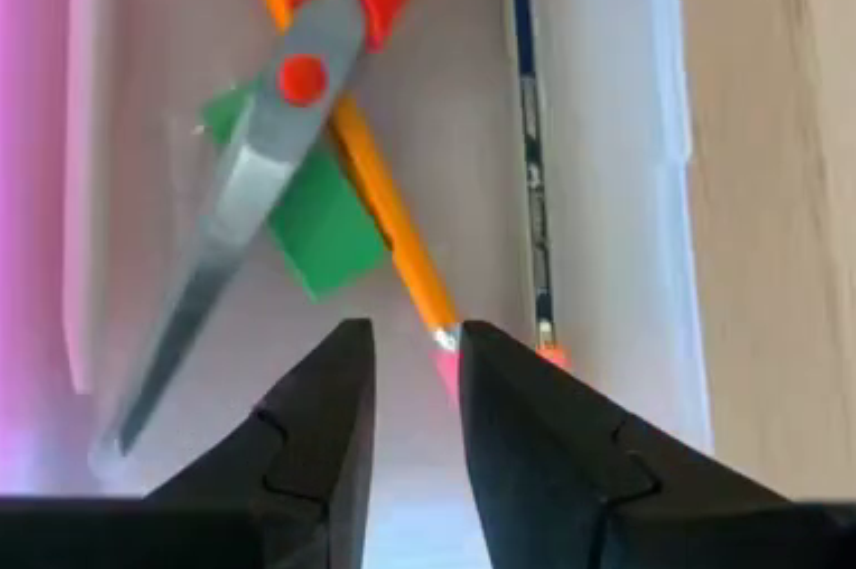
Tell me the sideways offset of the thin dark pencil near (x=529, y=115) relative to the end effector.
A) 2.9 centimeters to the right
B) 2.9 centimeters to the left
A) 2.9 centimeters to the right
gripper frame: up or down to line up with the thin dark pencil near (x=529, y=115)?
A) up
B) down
A) up
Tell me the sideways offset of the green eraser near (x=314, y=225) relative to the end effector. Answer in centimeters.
2.0 centimeters to the left
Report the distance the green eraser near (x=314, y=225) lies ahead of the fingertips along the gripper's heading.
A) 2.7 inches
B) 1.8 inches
B) 1.8 inches
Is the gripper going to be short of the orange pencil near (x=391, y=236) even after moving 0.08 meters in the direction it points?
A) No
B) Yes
A) No
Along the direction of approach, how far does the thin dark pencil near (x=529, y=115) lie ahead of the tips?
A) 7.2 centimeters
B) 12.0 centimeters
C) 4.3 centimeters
A) 7.2 centimeters
